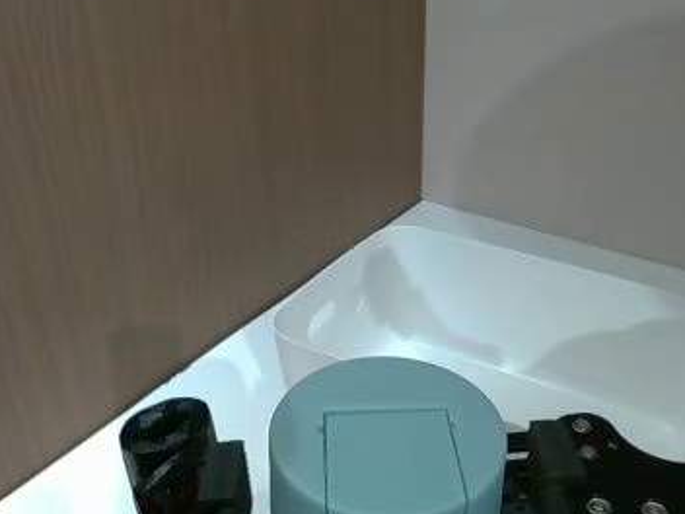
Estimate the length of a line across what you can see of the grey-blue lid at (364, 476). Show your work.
True size ≈ 5.0 cm
Endpoints: (271, 476), (503, 476)
Apparent size = 503 - 271 = 232 px
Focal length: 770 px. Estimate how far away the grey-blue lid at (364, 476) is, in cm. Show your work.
Distance from the camera = focal length * true size / apparent size = 770 * 5.0 / 232 = 16.6 cm
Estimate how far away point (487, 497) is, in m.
0.161
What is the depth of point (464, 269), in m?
0.658
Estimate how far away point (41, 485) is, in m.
0.569
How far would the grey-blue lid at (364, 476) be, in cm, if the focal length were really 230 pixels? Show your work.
Distance from the camera = focal length * true size / apparent size = 230 * 5.0 / 232 = 5.0 cm
